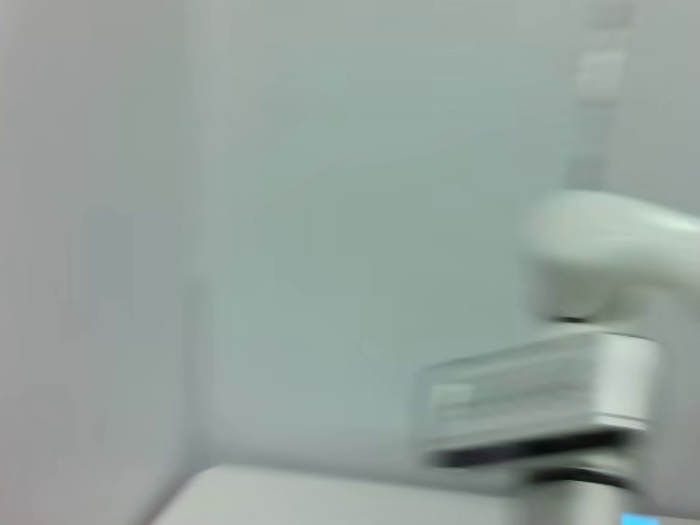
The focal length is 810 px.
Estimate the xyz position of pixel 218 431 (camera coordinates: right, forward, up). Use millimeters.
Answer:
(-152, 932, -195)

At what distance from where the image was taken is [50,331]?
60.1 centimetres

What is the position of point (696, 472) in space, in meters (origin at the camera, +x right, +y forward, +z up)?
(0.347, 0.822, -0.211)

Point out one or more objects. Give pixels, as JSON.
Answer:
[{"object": "white robot arm segment", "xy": [612, 244]}]

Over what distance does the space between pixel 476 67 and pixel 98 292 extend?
0.405m

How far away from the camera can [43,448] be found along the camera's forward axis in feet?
1.971

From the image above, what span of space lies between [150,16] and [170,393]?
0.365m

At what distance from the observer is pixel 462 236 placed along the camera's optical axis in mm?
823

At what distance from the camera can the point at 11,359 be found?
556 mm

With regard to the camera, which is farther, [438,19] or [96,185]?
[438,19]

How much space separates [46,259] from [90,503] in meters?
0.218

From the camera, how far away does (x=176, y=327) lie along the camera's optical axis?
830 millimetres

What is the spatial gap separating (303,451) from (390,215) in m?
0.292

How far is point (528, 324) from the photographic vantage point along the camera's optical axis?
831 mm

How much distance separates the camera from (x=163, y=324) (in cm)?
79.7

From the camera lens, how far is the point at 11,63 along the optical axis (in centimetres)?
55.7

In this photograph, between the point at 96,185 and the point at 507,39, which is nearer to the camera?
the point at 96,185

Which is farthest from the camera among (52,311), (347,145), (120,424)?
(347,145)
